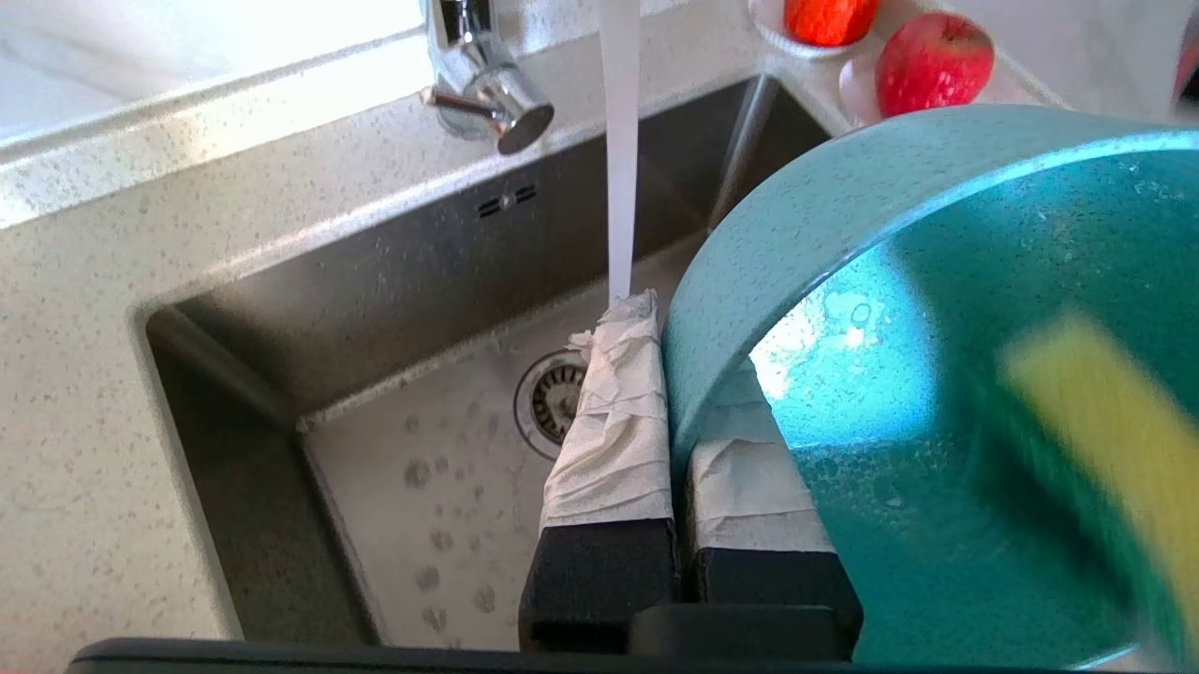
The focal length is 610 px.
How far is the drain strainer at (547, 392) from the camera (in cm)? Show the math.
Actual size ≈ 10.3 cm
Edges: (534, 449), (558, 351)
Apparent size = sqrt((558 - 534)^2 + (449 - 351)^2) = 101 px
Depth = focal length * actual size / apparent size = 610 * 10.3 / 101 = 62.2 cm
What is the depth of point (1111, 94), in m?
0.475
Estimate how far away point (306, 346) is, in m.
0.482
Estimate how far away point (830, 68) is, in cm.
49.9
